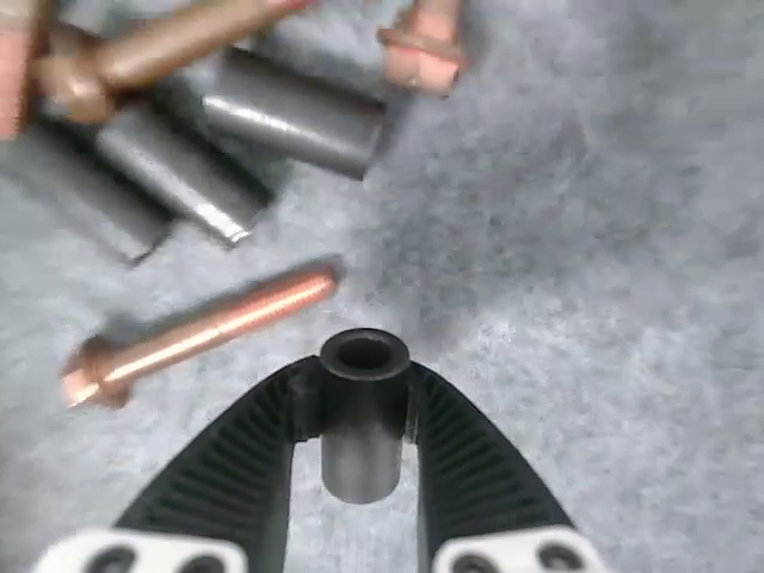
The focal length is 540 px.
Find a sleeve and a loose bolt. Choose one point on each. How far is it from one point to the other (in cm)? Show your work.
Sleeve: pixel (362, 455), depth ≈ 11.9 cm
Loose bolt: pixel (197, 333), depth ≈ 13.9 cm
Difference in the image plane ≈ 5.0 cm
Depth difference = 13.9 - 11.9 = 2.0 cm
Distance = √(difference in the image plane² + depth difference²) = √(5.0² + 2.0²) = 5.4 cm
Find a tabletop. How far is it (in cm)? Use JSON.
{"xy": [597, 239], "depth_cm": 13.6}
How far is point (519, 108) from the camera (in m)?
0.12
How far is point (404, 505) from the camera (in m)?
0.17
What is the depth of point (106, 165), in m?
0.12
